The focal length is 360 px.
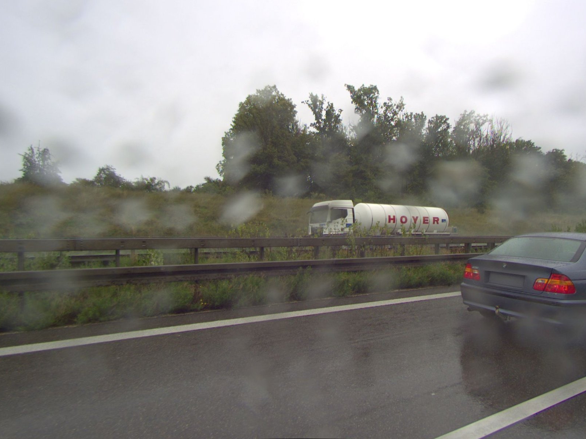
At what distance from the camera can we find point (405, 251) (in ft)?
31.6

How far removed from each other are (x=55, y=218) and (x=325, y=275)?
27.5 m

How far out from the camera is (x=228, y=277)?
263 inches

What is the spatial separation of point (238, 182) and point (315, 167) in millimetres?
12715

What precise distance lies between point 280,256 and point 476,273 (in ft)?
15.3

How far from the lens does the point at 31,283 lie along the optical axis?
5453 mm

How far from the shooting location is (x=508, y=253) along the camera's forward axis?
4.57 metres

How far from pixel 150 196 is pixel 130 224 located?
20.6 ft

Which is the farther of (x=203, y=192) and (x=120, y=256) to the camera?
(x=203, y=192)

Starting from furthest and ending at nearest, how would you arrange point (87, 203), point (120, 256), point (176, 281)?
point (87, 203)
point (120, 256)
point (176, 281)

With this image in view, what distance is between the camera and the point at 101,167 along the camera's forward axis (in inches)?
2079

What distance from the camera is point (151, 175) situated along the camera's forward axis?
38497 mm

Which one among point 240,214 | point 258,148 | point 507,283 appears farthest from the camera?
point 258,148

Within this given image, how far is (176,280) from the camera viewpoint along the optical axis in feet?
22.4

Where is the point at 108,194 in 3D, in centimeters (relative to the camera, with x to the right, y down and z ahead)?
(-1647, -218, 3295)

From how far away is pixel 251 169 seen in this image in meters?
50.1

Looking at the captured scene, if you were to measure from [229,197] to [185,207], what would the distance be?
20.3 ft

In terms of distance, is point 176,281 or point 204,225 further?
point 204,225

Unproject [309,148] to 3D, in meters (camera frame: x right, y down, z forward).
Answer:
(2.66, -10.64, 56.36)

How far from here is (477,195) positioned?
78087 mm

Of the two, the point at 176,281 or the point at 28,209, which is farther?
the point at 28,209

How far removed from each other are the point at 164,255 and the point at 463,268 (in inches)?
247

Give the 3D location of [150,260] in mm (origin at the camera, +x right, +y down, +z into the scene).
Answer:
(-2735, 752, 7032)
